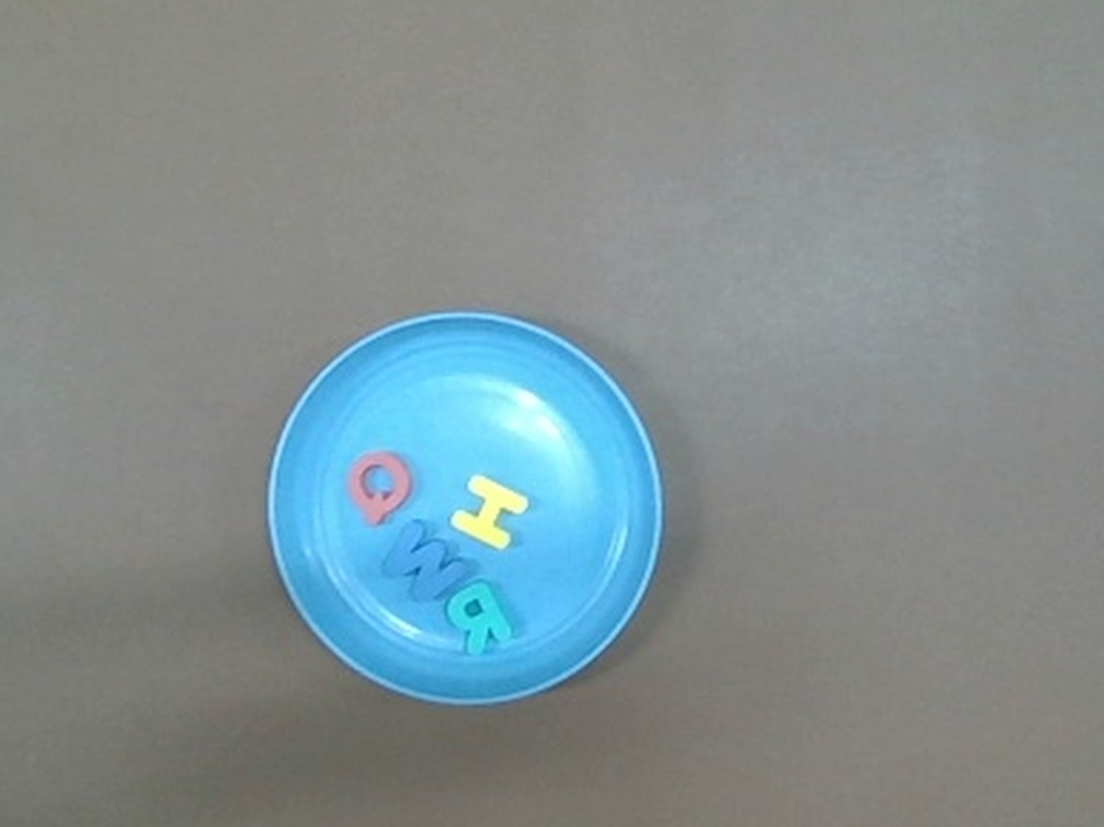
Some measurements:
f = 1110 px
[request] In this picture, how far from the camera is the blue plate? Report lengths in centimeters.
[reply] 57.2cm.
[request] With the gripper opened to 9cm, will the blue plate fit between the fingers?
[reply] No.
